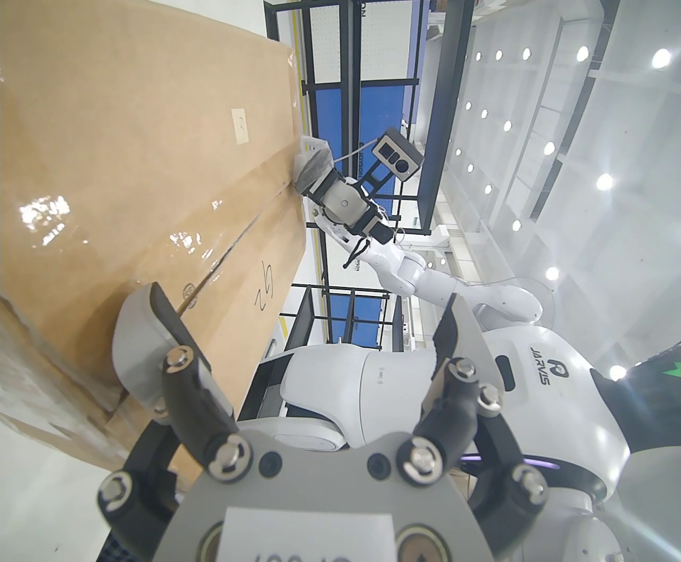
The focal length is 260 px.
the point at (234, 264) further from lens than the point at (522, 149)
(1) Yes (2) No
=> (2) No
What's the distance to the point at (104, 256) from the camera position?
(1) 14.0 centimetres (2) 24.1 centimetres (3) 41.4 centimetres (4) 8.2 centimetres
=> (4) 8.2 centimetres
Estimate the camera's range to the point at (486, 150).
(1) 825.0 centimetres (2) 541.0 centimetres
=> (2) 541.0 centimetres
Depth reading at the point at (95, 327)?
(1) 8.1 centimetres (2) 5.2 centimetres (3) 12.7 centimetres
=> (1) 8.1 centimetres
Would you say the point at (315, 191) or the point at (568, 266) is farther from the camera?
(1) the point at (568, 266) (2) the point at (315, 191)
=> (1) the point at (568, 266)
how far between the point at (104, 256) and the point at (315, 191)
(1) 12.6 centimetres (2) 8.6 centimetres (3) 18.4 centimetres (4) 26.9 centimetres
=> (4) 26.9 centimetres
